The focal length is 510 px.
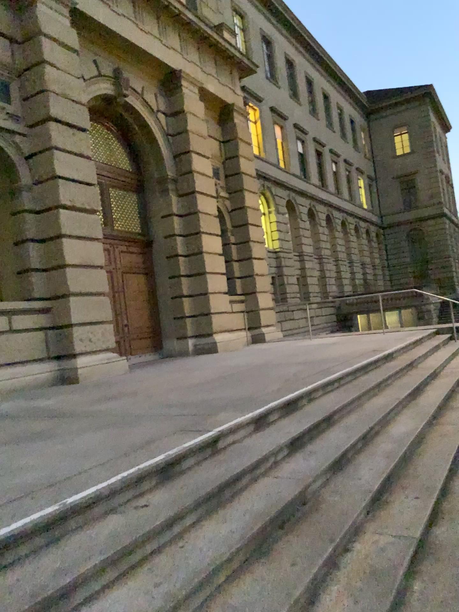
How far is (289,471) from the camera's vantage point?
329cm

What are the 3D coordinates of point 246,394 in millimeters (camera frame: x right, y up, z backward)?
(163, -871, -4660)

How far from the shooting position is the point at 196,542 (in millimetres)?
2359

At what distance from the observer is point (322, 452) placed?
3.69 meters

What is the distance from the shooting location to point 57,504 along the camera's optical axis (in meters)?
2.31

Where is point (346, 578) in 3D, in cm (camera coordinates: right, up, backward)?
(57, -134, -244)

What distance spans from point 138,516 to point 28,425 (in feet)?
7.54

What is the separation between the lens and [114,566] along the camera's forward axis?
212 cm

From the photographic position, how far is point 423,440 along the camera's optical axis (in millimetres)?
4645

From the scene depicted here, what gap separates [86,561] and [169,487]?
2.49 feet

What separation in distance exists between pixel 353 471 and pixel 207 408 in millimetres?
1297

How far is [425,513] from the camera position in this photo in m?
3.21

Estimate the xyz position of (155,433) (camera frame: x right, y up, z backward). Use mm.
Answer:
(-522, -953, -3639)

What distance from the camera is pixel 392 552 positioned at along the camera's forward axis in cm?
266

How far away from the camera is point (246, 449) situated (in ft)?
11.2

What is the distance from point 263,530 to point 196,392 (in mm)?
2358
